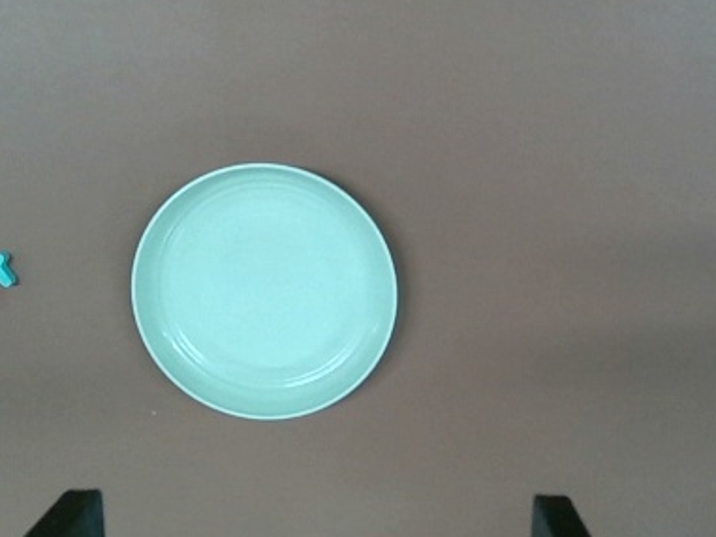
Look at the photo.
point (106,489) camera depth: 24.3 inches
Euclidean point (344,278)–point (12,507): 13.8 inches
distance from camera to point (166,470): 24.1 inches
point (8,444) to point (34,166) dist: 9.3 inches
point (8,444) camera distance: 24.1 inches
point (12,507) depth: 24.6 inches
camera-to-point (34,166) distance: 21.8 inches
